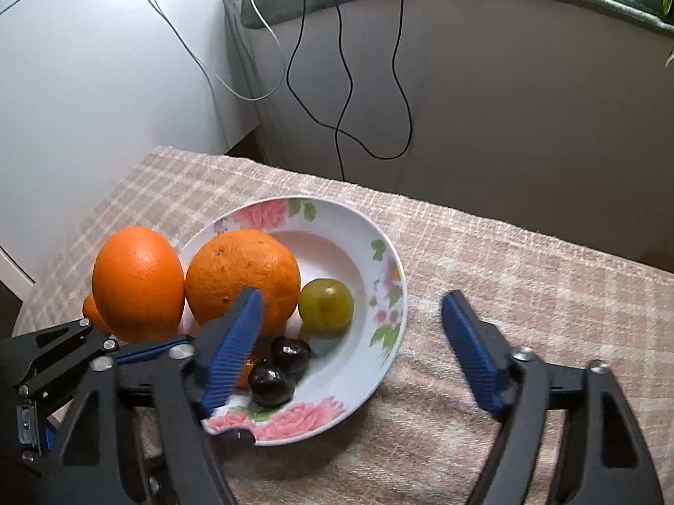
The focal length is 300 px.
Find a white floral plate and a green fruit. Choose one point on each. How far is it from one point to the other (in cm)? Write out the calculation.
White floral plate: at (376, 292), depth ≈ 17.2 cm
Green fruit: at (326, 307), depth ≈ 16.3 cm
Offset in the image plane ≈ 3.0 cm
Depth offset = 17.2 − 16.3 = 0.9 cm
Straight-line distance = √(offset in the image plane² + depth offset²) = √(3.0² + 0.9²) = 3.1 cm
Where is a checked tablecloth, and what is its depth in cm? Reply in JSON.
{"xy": [540, 278], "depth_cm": 18.2}
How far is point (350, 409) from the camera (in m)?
0.118
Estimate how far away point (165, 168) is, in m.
0.375
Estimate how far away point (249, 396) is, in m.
0.144
